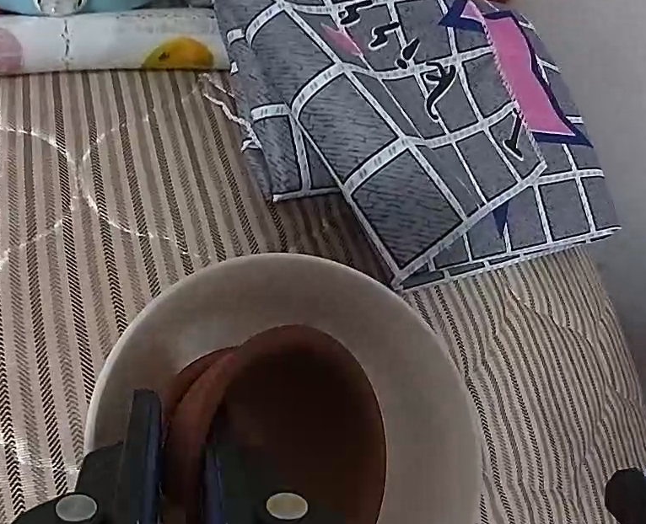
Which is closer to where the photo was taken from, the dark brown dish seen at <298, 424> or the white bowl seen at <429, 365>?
dark brown dish
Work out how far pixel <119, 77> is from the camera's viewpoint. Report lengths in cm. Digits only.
24.7
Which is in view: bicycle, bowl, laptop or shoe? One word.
Bowl
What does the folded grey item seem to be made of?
Woven fabric
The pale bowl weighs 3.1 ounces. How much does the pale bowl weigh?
3.1 ounces
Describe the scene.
A gripper reaches into a pale bowl holding a brown, rounded item, all resting on a striped, quilted fabric surface. Behind it lies a folded grey cloth with a white grid pattern and pink and dark blue shapes. Part of a white item with colored spots shows at the top left.
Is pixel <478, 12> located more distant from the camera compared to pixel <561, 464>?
Yes.
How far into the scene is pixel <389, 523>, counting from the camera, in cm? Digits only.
15.8
